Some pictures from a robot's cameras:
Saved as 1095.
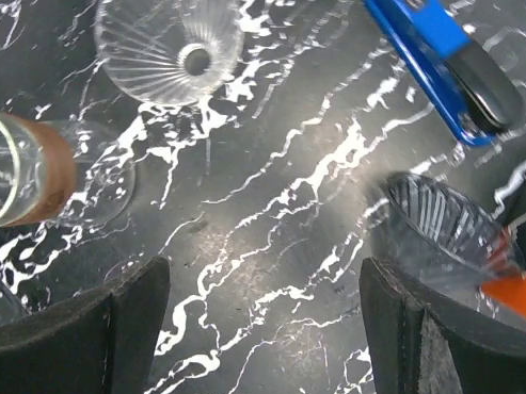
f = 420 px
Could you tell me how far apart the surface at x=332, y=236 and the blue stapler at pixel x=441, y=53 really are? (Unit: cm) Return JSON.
{"result_cm": 15.9}
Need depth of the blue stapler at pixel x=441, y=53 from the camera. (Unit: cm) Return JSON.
{"result_cm": 28.6}
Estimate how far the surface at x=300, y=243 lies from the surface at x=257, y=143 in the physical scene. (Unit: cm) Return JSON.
{"result_cm": 9.1}
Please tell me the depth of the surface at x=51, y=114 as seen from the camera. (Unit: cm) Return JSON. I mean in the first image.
{"result_cm": 37.5}
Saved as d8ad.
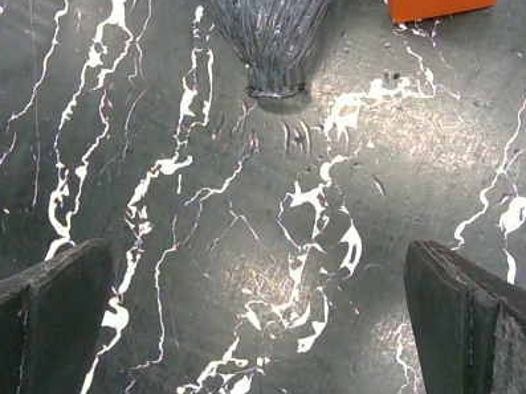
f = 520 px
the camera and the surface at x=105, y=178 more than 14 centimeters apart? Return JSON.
{"result": true}
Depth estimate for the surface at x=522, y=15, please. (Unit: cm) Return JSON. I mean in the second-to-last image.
{"result_cm": 32.3}
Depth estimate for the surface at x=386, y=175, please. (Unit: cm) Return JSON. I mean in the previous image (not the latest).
{"result_cm": 33.9}
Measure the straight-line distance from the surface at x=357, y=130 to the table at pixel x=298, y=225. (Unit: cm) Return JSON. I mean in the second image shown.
{"result_cm": 6.3}
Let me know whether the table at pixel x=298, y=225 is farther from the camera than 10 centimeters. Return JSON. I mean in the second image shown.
{"result": true}
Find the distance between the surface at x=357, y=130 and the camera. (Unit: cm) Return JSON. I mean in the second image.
{"result_cm": 28.7}
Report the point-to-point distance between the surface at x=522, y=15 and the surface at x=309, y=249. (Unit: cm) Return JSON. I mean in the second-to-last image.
{"result_cm": 25.1}
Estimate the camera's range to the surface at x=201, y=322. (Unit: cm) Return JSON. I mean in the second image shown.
{"result_cm": 30.9}
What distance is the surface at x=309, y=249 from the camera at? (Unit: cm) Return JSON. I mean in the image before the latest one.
{"result_cm": 34.9}
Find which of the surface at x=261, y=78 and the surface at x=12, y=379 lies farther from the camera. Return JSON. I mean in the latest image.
{"result": "surface at x=261, y=78"}
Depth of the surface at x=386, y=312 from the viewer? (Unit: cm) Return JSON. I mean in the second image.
{"result_cm": 28.7}
